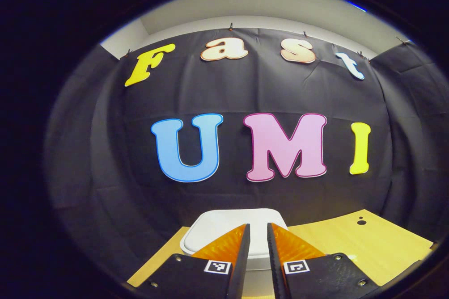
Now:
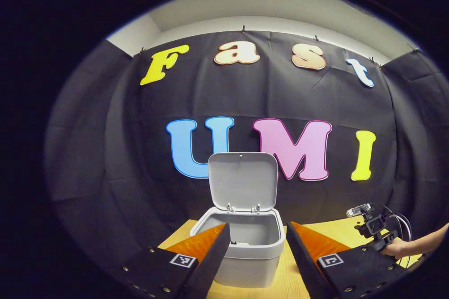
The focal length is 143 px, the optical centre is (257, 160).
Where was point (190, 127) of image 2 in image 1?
[176, 127]
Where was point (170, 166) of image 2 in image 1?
[157, 171]
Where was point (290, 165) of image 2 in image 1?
[286, 162]
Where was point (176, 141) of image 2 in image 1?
[162, 142]
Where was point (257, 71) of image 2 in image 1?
[245, 66]
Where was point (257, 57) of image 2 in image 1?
[246, 52]
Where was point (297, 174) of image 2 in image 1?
[293, 171]
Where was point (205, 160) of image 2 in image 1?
[194, 162]
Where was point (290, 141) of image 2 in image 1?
[284, 135]
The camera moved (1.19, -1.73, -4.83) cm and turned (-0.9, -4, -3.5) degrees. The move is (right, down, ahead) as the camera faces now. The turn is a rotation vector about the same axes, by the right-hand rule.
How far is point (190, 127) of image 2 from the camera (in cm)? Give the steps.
Match in image 1: (176, 127)
Lens distortion: too large to triangulate
Depth ≈ 59.5 cm
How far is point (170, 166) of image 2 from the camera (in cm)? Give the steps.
Match in image 1: (157, 171)
Lens distortion: too large to triangulate
Depth ≈ 63.6 cm
